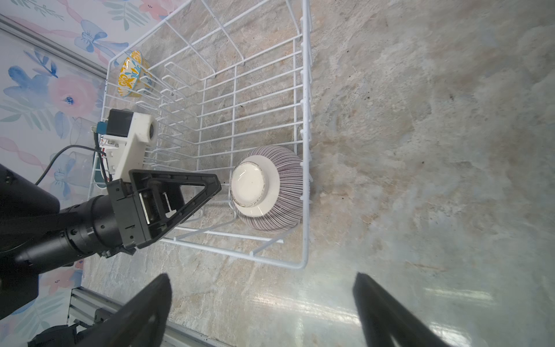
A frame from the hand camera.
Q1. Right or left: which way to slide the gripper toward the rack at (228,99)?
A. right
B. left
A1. B

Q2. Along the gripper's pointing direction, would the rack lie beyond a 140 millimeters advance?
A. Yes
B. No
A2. A

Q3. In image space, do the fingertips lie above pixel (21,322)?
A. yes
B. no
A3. A

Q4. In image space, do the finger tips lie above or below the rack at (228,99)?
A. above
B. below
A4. B

